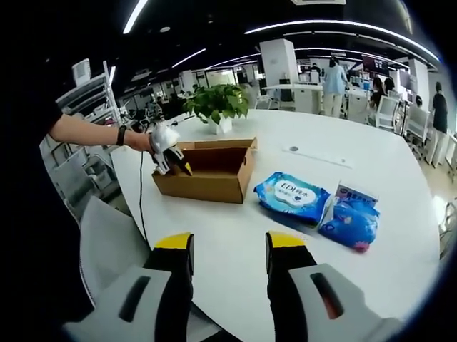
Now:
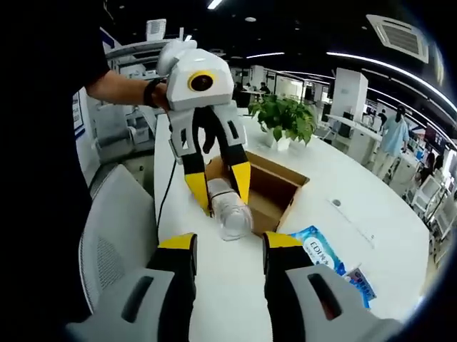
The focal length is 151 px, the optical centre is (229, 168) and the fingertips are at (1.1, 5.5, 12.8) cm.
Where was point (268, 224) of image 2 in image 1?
[230, 184]
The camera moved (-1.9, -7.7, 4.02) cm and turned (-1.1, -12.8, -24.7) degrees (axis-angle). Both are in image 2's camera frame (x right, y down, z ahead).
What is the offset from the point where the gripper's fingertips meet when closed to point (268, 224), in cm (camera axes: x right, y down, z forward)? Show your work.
Match in image 1: (230, 184)
Lens distortion: too large to triangulate
Depth ≈ 31.6 cm
Right of the camera ≈ 9.0 cm
Down from the camera ≈ 12.6 cm
From the fingertips = (right, down, depth) - fingertips = (9.0, 12.6, 31.6) - (1.1, 5.5, 12.8) = (7.9, 7.1, 18.8) cm
Is that point where the fingertips would close? no
